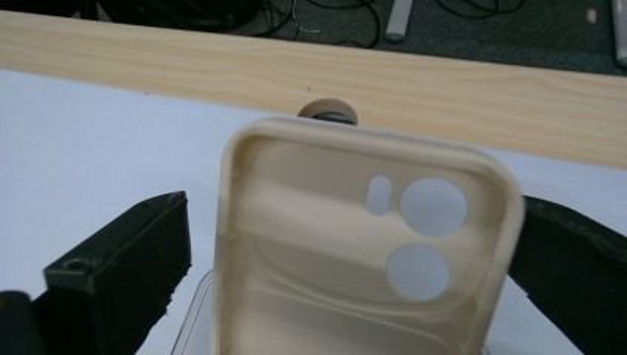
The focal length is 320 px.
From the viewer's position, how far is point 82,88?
279 mm

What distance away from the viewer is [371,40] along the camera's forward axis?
44.02 inches

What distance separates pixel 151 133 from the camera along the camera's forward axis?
0.805 feet

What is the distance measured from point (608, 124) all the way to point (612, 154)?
2.1 centimetres

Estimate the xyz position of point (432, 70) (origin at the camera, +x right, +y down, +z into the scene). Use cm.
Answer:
(9.1, -8.1, 24.4)

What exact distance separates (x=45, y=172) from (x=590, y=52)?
4.347ft

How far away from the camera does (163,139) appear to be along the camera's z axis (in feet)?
0.791

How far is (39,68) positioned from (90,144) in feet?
0.440

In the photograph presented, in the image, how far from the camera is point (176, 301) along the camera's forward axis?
0.190m

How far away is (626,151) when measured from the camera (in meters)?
0.200

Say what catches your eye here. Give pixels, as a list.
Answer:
- beige phone case [363, 244]

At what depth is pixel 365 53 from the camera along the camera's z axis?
0.260 metres

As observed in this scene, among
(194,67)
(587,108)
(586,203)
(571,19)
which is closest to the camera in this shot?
(586,203)

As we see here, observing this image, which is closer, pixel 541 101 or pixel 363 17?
pixel 541 101

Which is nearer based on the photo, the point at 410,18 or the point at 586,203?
the point at 586,203

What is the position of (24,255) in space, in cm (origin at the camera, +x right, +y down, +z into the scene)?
(-19.8, 5.3, 21.9)

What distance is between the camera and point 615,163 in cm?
19.8

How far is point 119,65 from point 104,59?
0.89 inches
